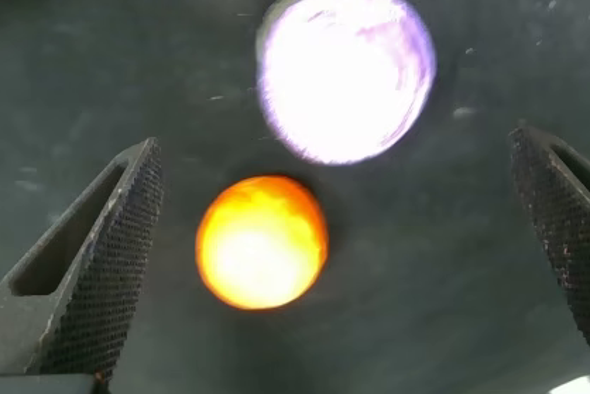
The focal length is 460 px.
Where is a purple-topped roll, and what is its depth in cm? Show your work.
Location: (346, 58)
Edges: (258, 76), (433, 71)
Size in pixels = √((433 - 258)² + (76 - 71)²) = 175 px
Real size ≈ 6.3 cm
Distance from the camera = focal length · real size / size in pixels = 460 · 6.3 / 175 = 16.6 cm
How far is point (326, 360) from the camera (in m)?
0.343
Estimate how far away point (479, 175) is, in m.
0.305
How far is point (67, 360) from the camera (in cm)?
7.2
